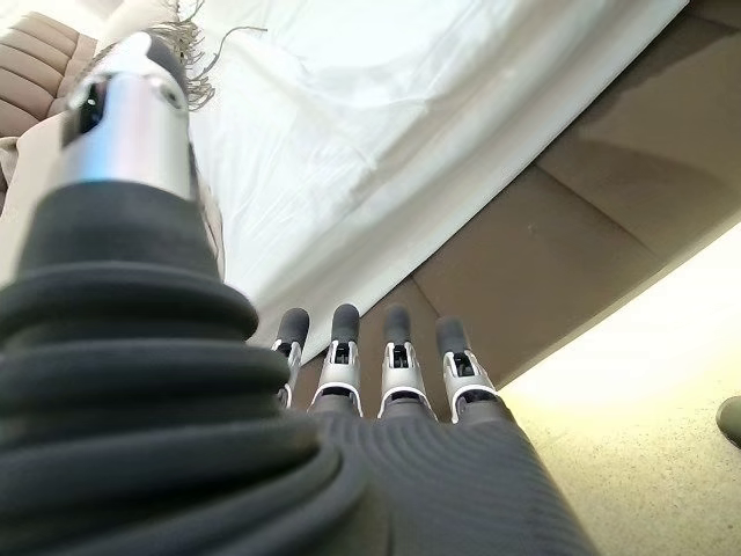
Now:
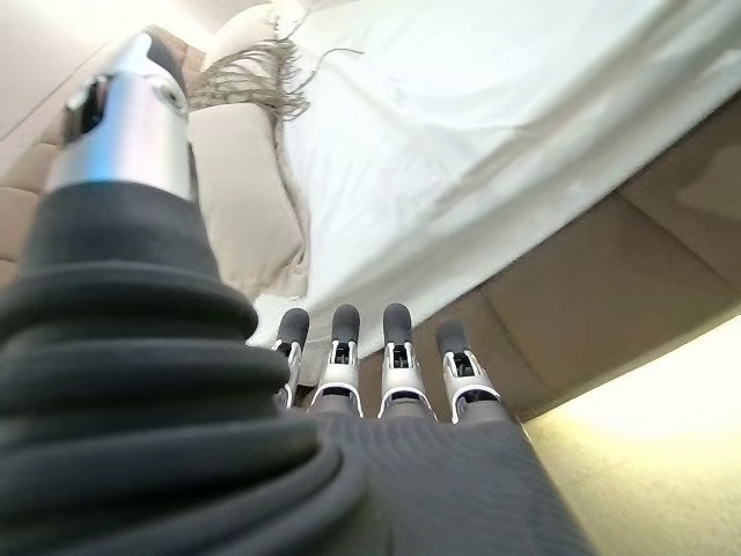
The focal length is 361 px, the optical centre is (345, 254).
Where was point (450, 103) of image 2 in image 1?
[357, 79]
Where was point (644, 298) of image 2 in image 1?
[567, 270]
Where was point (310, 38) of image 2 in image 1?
[212, 18]
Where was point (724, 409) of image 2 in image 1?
[652, 367]
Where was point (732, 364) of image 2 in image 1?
[654, 322]
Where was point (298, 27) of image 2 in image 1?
[199, 7]
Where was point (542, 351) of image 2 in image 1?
[477, 336]
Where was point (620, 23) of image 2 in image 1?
out of view
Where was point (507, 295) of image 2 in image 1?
[439, 281]
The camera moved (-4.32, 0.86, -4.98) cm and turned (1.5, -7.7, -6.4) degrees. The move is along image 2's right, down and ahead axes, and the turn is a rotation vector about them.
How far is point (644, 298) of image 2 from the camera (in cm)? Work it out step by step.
Same point in image 1: (567, 270)
Lens distortion: too large to triangulate
Depth ~ 41.5 cm
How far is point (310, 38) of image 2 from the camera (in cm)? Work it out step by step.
Same point in image 1: (212, 18)
Lens distortion: too large to triangulate
Depth ~ 105.0 cm
